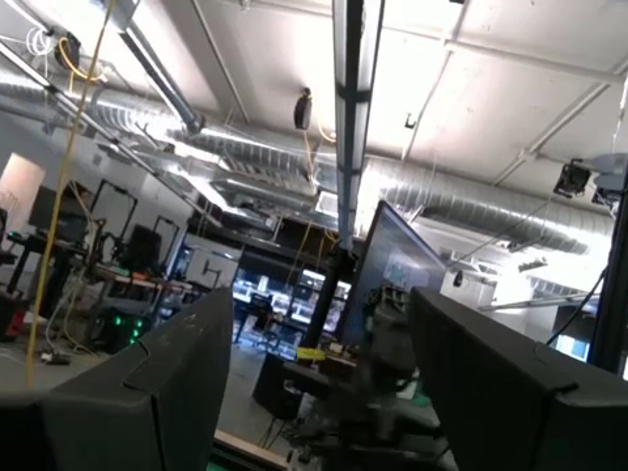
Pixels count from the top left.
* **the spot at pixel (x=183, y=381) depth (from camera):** 7 cm
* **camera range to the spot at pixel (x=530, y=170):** 383 cm
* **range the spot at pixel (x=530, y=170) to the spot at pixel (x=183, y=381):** 425 cm
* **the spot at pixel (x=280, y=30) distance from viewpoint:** 303 cm
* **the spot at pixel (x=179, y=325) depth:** 8 cm
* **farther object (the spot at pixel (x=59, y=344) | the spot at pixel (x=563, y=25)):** The spot at pixel (x=59, y=344)
